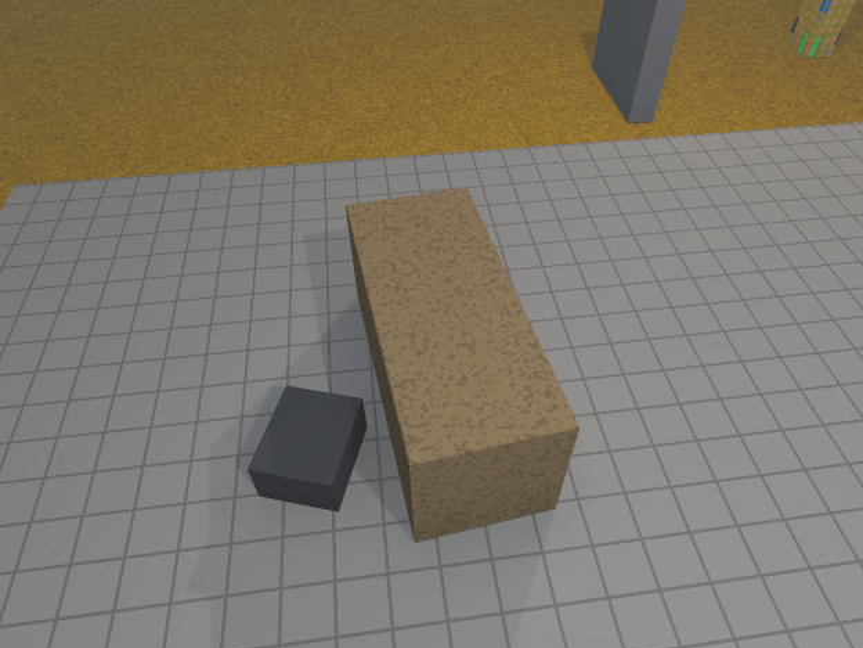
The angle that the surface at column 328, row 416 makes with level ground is 0 deg.
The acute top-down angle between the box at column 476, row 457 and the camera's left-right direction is 76 deg.
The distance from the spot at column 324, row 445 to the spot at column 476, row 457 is 104 millimeters.
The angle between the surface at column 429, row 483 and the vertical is 0 deg.
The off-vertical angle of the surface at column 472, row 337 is 90 deg.
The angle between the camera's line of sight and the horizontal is 47 deg.
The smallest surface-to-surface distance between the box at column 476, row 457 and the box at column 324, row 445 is 13 millimeters.
